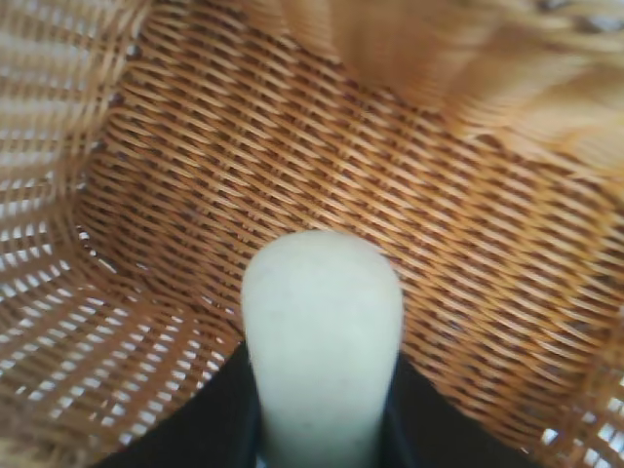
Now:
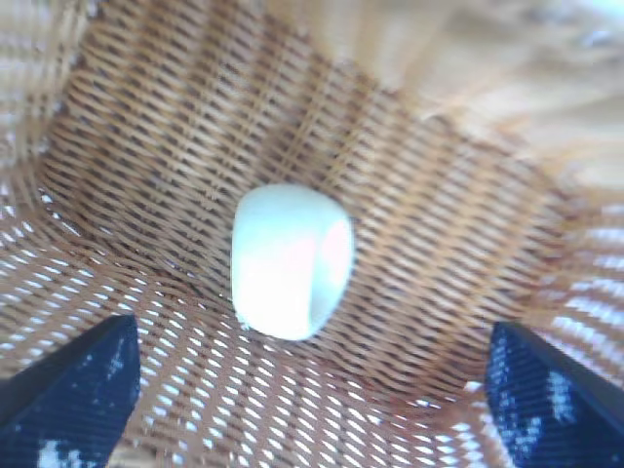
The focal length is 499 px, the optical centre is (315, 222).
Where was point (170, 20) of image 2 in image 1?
[205, 56]
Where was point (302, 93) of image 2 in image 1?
[339, 118]
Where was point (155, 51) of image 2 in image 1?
[191, 86]
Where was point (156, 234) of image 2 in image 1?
[192, 269]
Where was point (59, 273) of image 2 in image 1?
[94, 313]
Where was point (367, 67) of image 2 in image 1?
[406, 87]
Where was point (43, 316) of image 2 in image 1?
[76, 360]
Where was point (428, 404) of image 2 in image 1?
hidden
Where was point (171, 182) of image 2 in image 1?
[207, 215]
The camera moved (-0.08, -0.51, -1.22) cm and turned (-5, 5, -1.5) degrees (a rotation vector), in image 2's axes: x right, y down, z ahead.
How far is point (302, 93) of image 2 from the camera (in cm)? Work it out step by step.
In image 1: (339, 118)
Lens distortion: small
Without the rotation = (339, 118) rotated by (5, -5, 1.5) degrees = (299, 72)
Shift in y = 72 - 93 = -21 px
Pixels from centre = 72 - 222 = -150 px
Depth = (focal length × move down - pixels from centre × move ahead) / shift = (499 × (-0.51) - (-150) × (-1.22)) / (-21) = (-254.49 - 183) / (-21) = -437.49 / (-21) = 20.8 cm
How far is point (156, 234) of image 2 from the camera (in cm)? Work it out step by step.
In image 1: (192, 269)
Lens distortion: small
Without the rotation = (192, 269) rotated by (5, -5, 1.5) degrees = (145, 222)
Shift in y = 222 - 234 = -12 px
Pixels from centre = 222 - 222 = 0 px
Depth = (focal length × move down - pixels from centre × move ahead) / shift = (499 × (-0.51) - 0 × (-1.22)) / (-12) = (-254.49 - 0) / (-12) = -254.49 / (-12) = 21.2 cm
